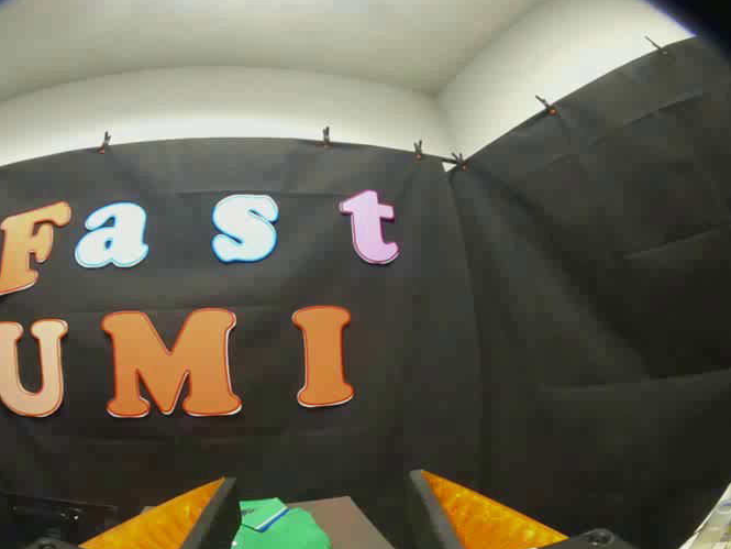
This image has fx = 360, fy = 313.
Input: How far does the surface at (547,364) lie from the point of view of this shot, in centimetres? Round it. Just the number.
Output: 105
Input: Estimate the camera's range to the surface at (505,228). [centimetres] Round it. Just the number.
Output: 133
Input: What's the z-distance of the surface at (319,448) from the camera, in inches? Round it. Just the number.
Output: 36
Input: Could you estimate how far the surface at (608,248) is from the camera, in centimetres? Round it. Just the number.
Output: 96
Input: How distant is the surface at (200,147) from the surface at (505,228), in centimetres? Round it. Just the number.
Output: 121
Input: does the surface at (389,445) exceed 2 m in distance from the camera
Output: no
